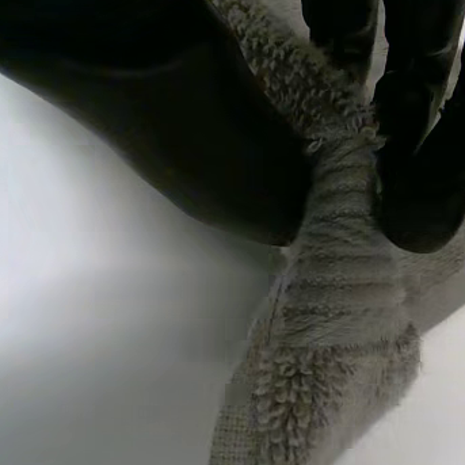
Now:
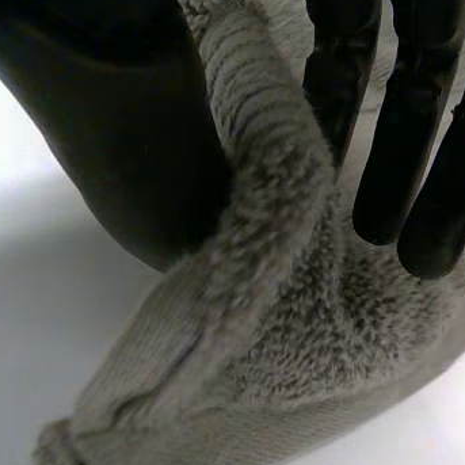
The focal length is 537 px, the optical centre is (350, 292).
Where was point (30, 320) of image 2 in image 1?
[105, 449]
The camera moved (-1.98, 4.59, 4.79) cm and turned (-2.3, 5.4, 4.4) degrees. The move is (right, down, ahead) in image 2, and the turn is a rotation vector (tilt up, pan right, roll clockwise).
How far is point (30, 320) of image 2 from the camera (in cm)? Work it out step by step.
In image 1: (105, 449)
Lens distortion: small
With the camera's turn undone = (105, 449) rotated by (2.3, -5.4, -4.4) degrees = (57, 454)
Shift in y = 454 - 320 = 134 px
Pixels from centre = 454 - 292 = 162 px
Depth = (focal length * move down - pixels from centre * move ahead) / shift = (537 * 4.59 - 162 * 4.79) / 134 = (2464.83 - 775.98) / 134 = 1688.85 / 134 = 12.6 cm
